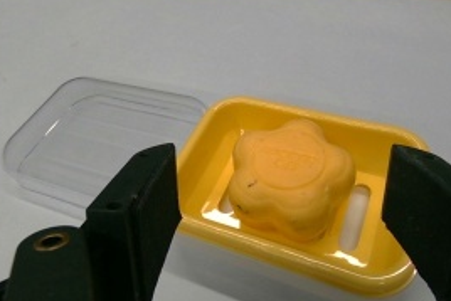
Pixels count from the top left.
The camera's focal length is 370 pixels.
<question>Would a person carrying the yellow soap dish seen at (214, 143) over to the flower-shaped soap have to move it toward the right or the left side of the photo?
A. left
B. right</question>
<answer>B.</answer>
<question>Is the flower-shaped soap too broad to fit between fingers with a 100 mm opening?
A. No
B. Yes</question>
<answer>A.</answer>
